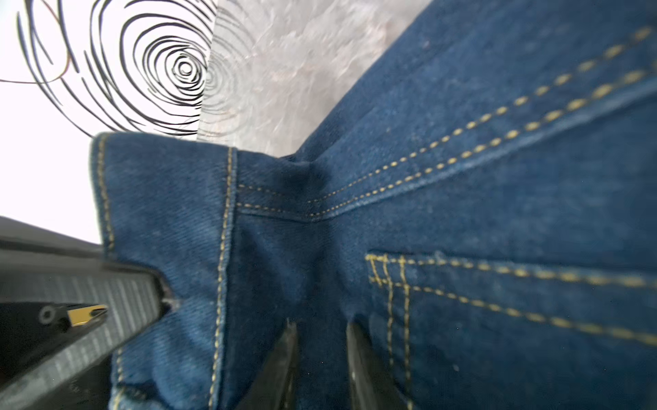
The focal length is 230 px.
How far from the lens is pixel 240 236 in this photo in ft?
0.274

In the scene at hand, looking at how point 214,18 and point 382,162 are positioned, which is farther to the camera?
point 214,18

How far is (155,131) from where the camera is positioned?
41.9 centimetres

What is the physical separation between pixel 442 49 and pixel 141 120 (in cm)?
49.3

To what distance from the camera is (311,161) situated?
4.61 inches

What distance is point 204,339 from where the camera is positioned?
7.6 centimetres

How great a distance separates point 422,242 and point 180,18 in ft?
1.551

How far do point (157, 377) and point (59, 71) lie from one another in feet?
1.530

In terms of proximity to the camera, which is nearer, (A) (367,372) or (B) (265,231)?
(A) (367,372)

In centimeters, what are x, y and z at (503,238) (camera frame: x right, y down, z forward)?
(4.3, 0.8, 5.4)

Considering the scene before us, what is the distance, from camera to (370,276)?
8.3cm

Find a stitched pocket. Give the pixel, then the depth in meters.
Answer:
[498, 319], 0.054 meters

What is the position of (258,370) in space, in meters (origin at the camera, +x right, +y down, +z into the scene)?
(-0.023, 0.055, 0.081)

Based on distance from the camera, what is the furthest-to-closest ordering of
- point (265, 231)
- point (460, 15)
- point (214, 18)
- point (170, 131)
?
point (170, 131)
point (214, 18)
point (265, 231)
point (460, 15)

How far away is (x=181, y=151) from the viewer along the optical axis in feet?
0.276

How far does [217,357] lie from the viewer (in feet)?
0.247

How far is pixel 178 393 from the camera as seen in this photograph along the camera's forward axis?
7.4 centimetres

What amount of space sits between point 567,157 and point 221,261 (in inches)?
3.71
